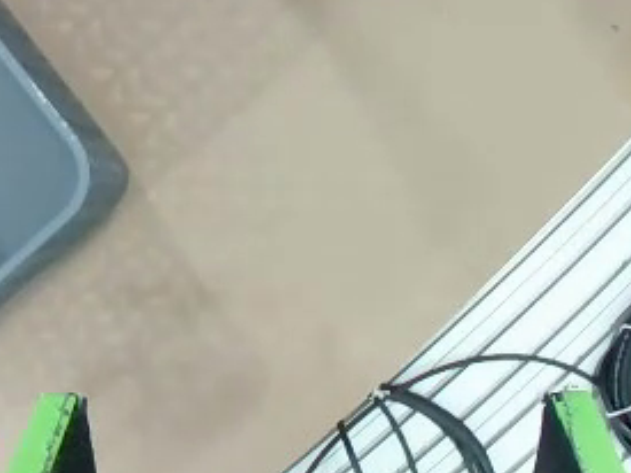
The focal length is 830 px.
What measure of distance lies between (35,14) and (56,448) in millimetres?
381

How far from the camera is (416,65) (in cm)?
45.1

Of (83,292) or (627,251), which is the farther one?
(627,251)

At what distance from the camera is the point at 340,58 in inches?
17.73

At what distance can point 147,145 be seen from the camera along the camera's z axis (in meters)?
0.45

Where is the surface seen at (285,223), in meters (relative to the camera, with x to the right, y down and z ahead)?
(-0.016, -0.007, 0.456)

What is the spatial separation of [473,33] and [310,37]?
0.09 m

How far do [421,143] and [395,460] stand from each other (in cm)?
27.1

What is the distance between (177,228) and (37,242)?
0.13 m

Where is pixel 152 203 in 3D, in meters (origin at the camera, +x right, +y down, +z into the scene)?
(-0.090, -0.018, 0.455)

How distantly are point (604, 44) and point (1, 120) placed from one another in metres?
0.35

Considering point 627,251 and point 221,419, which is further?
point 627,251

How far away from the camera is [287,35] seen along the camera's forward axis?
0.45m

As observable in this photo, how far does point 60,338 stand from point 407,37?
0.851ft

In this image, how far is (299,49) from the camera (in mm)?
450

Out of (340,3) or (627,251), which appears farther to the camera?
(627,251)

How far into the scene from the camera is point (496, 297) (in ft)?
1.99

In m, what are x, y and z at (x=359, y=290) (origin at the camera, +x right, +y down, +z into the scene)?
(0.024, 0.030, 0.459)

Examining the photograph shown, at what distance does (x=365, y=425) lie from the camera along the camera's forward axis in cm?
61.0

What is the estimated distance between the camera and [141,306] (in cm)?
45.9

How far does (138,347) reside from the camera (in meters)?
0.46
